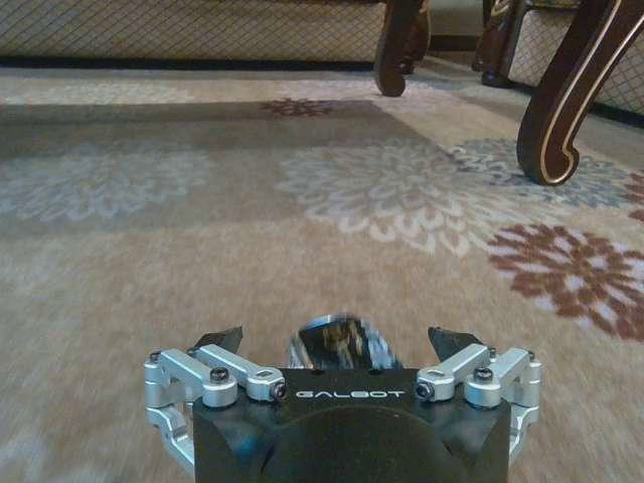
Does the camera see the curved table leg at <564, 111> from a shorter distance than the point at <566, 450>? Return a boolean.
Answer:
false
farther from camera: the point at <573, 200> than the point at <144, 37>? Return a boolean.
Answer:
false
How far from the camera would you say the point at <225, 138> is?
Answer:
0.802 m
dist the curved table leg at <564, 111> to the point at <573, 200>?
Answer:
0.138 m
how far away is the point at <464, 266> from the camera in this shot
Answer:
0.445 m
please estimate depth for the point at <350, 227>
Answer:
0.508 m
